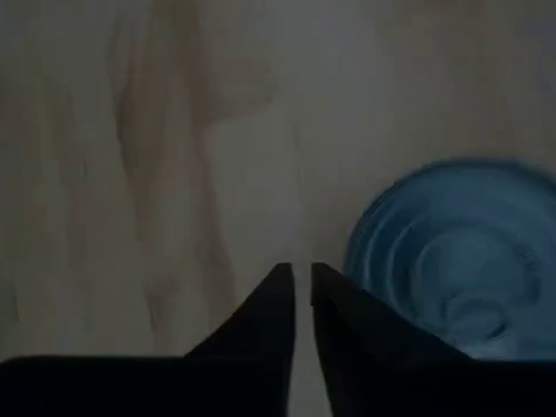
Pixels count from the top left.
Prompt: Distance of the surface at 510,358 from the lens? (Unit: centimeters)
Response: about 15 cm

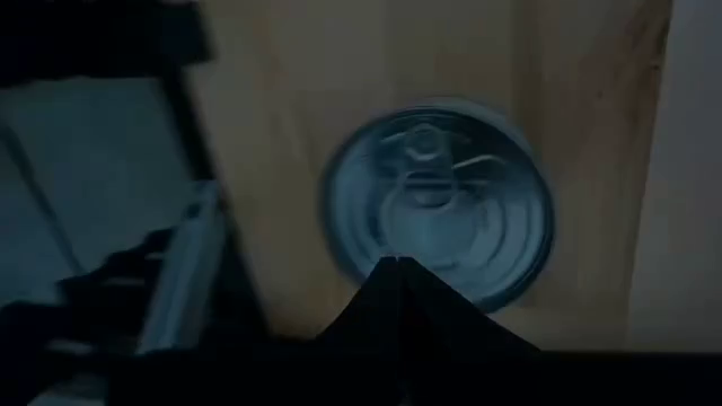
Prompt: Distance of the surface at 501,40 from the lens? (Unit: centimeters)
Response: about 13 cm

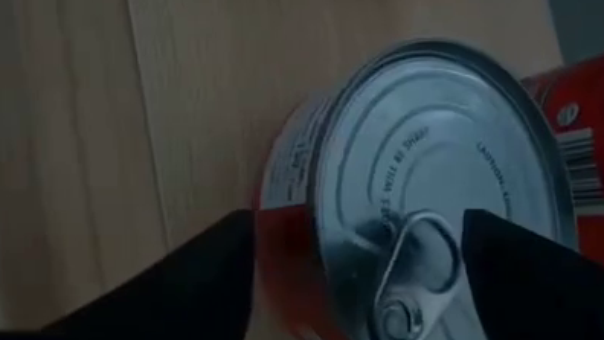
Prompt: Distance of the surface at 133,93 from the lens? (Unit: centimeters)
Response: about 30 cm

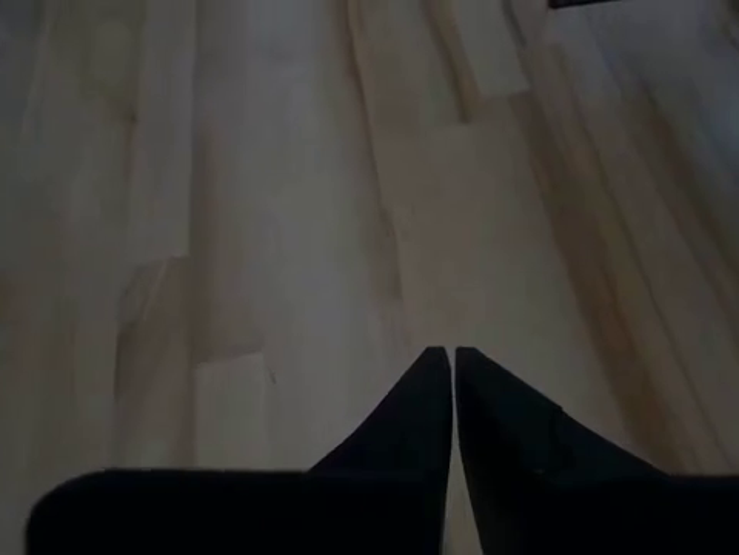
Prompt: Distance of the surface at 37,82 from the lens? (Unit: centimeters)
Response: about 45 cm

